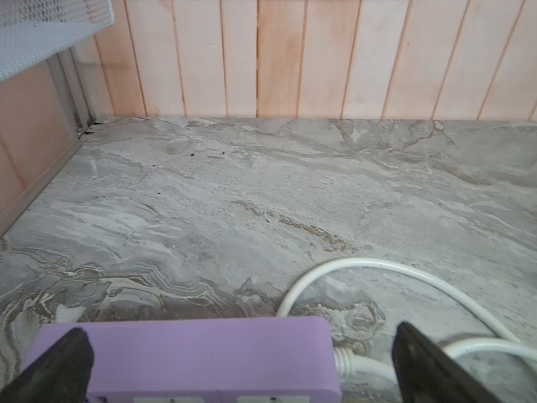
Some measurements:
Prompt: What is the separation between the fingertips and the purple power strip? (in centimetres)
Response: 6.7 centimeters

